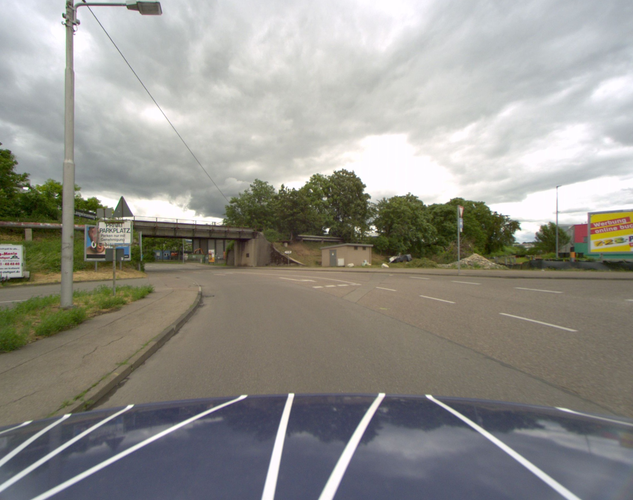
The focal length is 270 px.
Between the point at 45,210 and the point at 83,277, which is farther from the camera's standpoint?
the point at 45,210

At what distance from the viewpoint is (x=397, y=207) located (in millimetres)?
58503

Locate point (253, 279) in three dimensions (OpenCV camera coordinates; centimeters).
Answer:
(-471, 219, 1940)

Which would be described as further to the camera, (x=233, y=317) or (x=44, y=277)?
(x=44, y=277)

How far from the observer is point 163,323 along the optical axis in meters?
6.33

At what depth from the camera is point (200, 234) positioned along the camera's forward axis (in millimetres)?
35954

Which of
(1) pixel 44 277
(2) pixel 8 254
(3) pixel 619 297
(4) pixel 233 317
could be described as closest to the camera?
(4) pixel 233 317

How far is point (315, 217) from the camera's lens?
143ft

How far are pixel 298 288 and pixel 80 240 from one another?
928 inches

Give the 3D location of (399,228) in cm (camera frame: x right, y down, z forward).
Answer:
(1704, -439, 5782)

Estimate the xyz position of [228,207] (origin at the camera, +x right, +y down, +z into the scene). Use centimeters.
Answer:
(-1614, -770, 4765)

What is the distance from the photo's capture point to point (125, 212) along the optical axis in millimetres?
8765

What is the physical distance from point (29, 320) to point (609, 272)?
88.8 ft

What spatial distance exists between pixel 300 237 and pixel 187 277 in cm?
2538

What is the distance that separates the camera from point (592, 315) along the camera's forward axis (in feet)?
22.2

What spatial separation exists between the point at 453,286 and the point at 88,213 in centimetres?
4342

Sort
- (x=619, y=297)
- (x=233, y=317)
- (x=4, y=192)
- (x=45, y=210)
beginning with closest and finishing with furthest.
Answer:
1. (x=233, y=317)
2. (x=619, y=297)
3. (x=4, y=192)
4. (x=45, y=210)

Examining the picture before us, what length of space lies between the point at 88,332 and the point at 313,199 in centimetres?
4436

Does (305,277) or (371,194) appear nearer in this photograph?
(305,277)

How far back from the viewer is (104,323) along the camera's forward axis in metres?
6.10

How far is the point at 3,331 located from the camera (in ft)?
14.7

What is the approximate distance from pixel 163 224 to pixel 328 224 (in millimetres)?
27344

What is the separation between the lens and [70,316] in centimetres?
580
